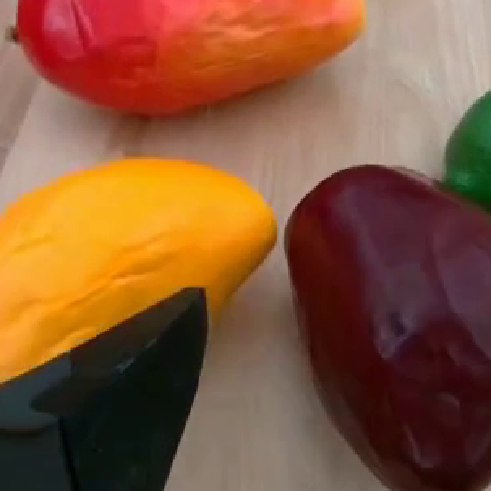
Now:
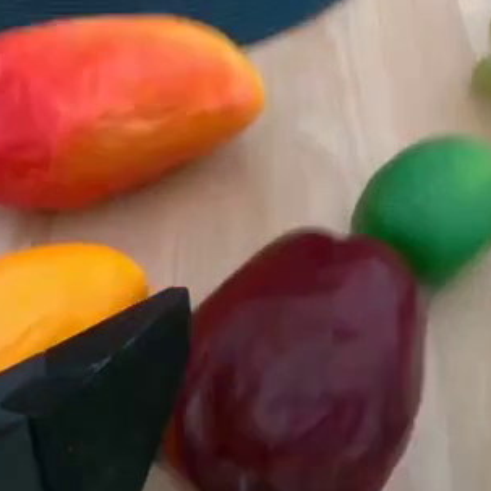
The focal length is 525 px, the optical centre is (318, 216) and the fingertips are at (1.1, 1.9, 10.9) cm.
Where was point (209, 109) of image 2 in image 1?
[310, 24]
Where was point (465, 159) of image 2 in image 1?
out of view
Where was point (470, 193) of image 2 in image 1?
out of view
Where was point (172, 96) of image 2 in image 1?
[275, 6]
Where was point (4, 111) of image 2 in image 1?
[115, 6]
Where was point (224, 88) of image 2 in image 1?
[326, 4]
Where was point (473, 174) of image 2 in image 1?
out of view
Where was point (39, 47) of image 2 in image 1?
out of view
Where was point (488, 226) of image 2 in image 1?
out of view
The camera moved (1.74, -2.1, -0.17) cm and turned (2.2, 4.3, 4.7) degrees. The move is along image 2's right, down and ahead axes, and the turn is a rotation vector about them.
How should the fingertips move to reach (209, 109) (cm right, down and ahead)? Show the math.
In image 1: (310, 24)
Lens distortion: small
Corrected for the turn = (310, 24) rotated by (-2.2, -4.3, -4.7) degrees = (256, 49)
Disparity in y = 49 - 109 = -60 px
Pixels from centre = 49 - 216 = -167 px
Depth = (focal length · move down - pixels from centre · move ahead) / disparity = (525 · (-2.1) - (-167) · (-0.17)) / (-60) = (-1102.5 - 28.39) / (-60) = -1130.89 / (-60) = 18.8 cm
Right of the camera = (x - centre x) · depth / focal length = (209 - 318) · 18.8 / 525 = -3.9 cm
Down from the camera = (y - centre y) · depth / focal length = (109 - 216) · 18.8 / 525 = -3.8 cm
Offset = (right, down, depth) - fingertips = (-3.9, -3.8, 18.8) - (1.1, 1.9, 10.9) = (-5.0, -5.7, 7.9) cm
Between the fingers? no
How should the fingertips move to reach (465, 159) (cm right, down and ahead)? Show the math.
In image 1: out of view, so can't triangulate
Depth by eye ≈ 17.6 cm
Right of the camera = (x - centre x) · depth / focal length = (465 - 318) · 17.6 / 525 = 4.9 cm
Down from the camera = (y - centre y) · depth / focal length = (159 - 216) · 17.6 / 525 = -1.9 cm
Offset = (right, down, depth) - fingertips = (4.9, -1.9, 17.6) - (1.1, 1.9, 10.9) = (3.8, -3.8, 6.7) cm
Between the fingers? no
